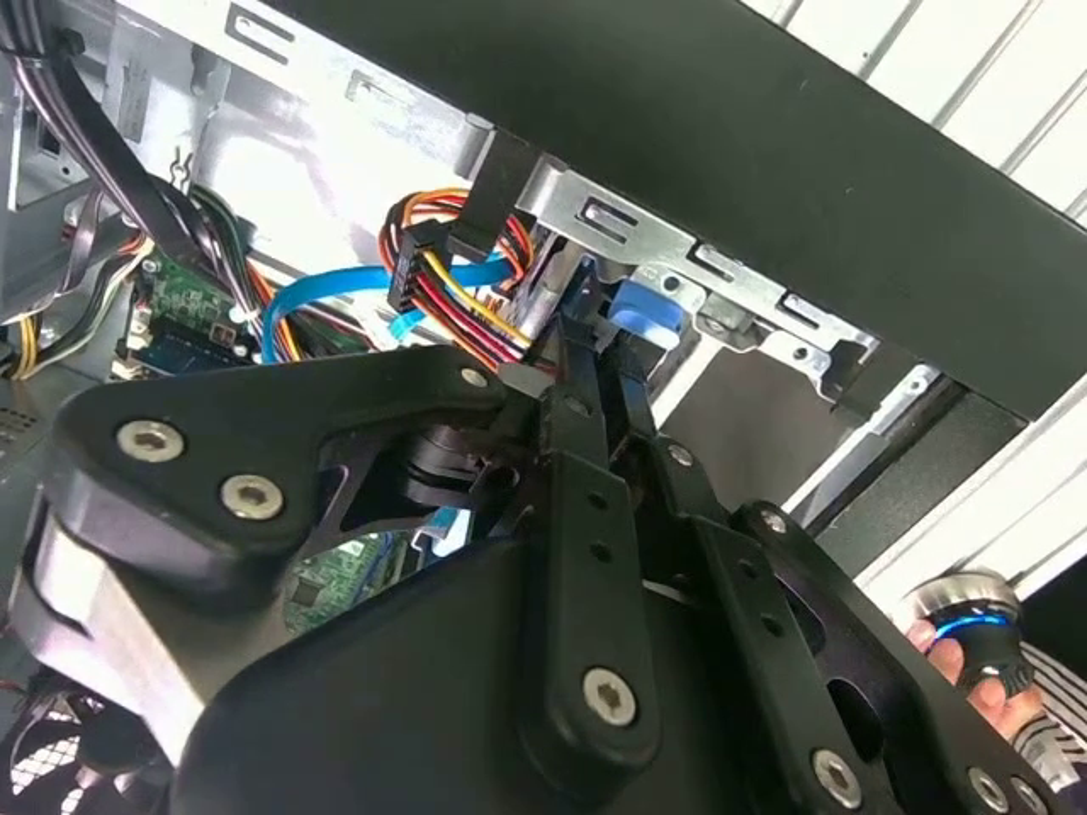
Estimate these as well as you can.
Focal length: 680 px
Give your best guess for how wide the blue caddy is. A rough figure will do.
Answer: About 11 millimetres.
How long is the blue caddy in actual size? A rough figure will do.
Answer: About 17 millimetres.
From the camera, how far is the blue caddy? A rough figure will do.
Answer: About 149 millimetres.
